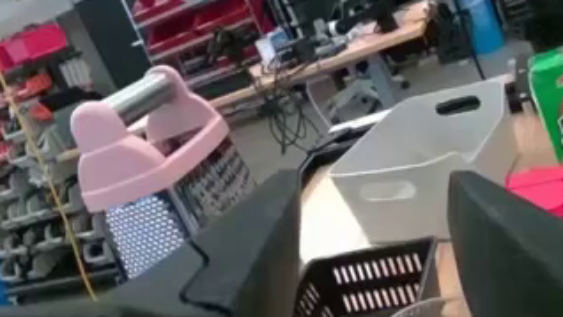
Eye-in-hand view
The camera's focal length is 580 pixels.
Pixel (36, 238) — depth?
approximately 127.2 in
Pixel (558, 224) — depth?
approximately 3.1 in
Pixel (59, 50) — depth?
approximately 116.5 in
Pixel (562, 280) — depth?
approximately 2.5 in
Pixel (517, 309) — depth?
approximately 3.0 in
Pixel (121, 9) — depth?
approximately 198.3 in
